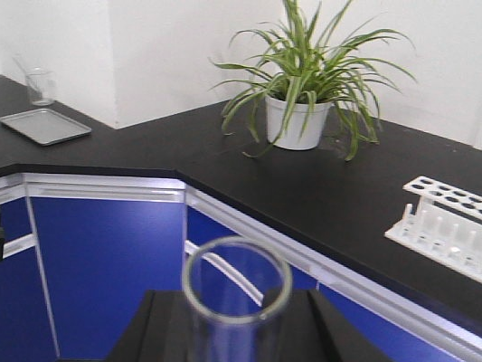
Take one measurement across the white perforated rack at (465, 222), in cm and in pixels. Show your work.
Real size ≈ 13.4 cm
Endpoints: (448, 266), (477, 195)
Size in pixels = sqrt((477 - 448)^2 + (266 - 195)^2) = 77 px
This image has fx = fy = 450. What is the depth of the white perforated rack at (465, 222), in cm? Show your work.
Depth = focal length * real size / size in pixels = 450 * 13.4 / 77 = 78.3 cm
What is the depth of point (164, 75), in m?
1.264
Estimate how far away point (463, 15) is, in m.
1.173
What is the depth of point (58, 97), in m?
1.380
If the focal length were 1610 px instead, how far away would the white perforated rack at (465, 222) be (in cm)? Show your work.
Depth = focal length * real size / size in pixels = 1610 * 13.4 / 77 = 280.2 cm
